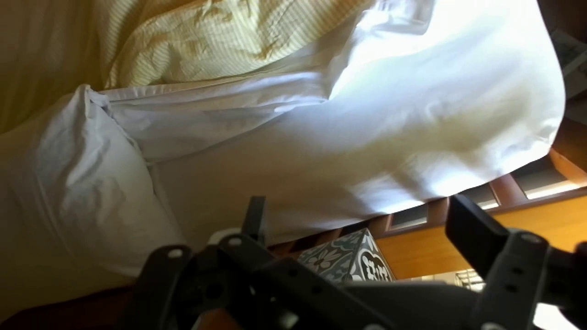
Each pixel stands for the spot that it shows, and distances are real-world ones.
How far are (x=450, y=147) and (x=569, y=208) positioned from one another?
0.17m

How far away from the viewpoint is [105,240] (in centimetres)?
68.8

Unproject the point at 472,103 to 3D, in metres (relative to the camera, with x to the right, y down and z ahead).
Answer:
(0.245, -0.087, 0.467)

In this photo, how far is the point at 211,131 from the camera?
64.5cm

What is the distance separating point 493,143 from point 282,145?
0.33 metres

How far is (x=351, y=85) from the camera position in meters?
0.52

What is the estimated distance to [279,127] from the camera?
23.27 inches

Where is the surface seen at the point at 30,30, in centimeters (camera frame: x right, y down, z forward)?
(-60.8, -31.3, 77.4)

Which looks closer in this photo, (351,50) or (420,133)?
(351,50)

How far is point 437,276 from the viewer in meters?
0.50

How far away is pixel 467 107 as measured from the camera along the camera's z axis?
18.50 inches

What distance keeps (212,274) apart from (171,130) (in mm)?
612

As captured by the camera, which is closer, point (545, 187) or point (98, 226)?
point (545, 187)

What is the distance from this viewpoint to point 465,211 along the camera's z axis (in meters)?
0.14

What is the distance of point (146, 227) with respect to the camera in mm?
712

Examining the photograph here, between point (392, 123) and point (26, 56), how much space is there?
842 mm

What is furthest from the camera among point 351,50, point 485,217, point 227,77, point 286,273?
point 227,77

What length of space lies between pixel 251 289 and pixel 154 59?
1.943 ft

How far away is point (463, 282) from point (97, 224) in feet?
2.27

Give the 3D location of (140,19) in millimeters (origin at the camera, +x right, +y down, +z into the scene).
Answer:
(-271, -259, 590)

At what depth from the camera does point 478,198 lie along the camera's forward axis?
1.738 ft

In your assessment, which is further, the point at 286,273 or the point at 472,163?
the point at 472,163

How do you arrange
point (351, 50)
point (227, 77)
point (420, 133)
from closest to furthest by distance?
point (351, 50), point (420, 133), point (227, 77)
